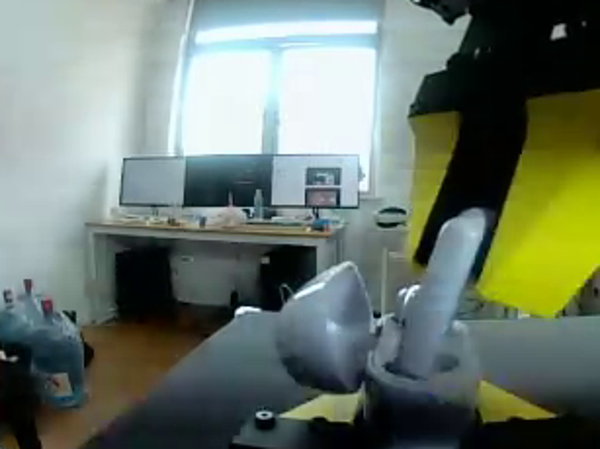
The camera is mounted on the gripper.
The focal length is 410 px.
How far back from the lens is the surface at <436, 20>?
1) 12.9 ft 2) 8.6 ft
=> 2
Give the depth of the surface at <63, 282> relative to the camera.
1) 27.3 ft 2) 7.9 ft 3) 14.6 ft
=> 2
What's the z-distance of the surface at <184, 424> from the camera?
1) 0.7 ft 2) 0.4 ft 3) 1.2 ft 4) 1.9 ft
=> 3
